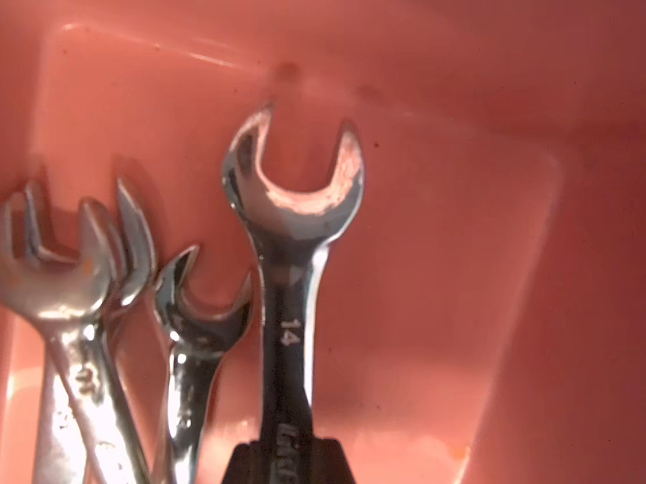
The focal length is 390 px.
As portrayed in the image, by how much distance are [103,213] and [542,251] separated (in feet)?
0.380

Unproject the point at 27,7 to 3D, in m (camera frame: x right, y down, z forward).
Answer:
(-0.059, -0.044, 0.071)

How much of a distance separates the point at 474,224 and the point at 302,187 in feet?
0.157

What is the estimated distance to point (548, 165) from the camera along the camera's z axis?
11.4 cm

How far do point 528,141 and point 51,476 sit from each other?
0.152 metres

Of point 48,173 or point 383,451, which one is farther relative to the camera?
point 383,451

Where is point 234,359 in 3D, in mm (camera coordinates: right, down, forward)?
(-25, 30, 103)

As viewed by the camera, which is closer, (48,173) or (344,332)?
(48,173)

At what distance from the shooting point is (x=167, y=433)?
9.6cm

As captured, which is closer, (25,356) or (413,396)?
(25,356)

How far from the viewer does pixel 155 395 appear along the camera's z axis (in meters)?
0.098

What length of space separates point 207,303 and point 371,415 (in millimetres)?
56

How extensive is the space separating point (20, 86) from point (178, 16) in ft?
0.120

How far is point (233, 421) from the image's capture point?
105 millimetres

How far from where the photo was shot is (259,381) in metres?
0.105

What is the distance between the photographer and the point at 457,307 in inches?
4.49

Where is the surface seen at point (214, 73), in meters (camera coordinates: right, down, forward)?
(-0.026, -0.037, 0.091)

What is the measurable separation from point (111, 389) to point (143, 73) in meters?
0.070

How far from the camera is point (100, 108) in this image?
0.277ft

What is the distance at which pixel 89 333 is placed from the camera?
0.267ft

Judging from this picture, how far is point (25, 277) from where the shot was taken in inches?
2.97
